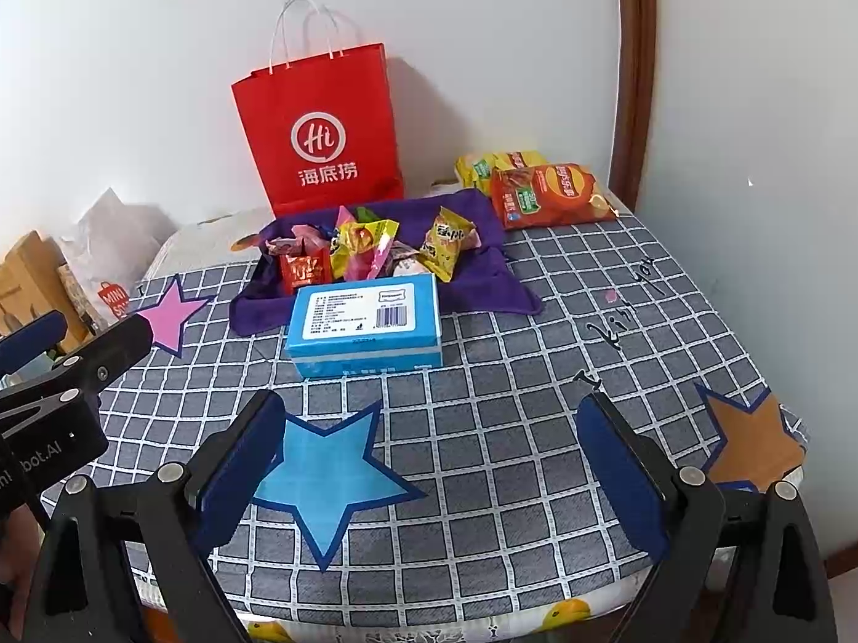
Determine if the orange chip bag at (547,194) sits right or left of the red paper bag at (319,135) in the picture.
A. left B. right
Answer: B
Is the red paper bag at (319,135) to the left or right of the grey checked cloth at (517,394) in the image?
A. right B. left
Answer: B
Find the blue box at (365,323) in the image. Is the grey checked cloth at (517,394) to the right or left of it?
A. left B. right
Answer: B
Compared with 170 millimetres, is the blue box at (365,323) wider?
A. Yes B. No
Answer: B
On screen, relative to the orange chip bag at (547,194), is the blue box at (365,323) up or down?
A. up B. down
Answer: B
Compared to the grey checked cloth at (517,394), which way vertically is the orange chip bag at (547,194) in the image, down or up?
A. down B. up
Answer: B
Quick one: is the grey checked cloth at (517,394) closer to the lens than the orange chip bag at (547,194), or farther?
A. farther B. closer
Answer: B
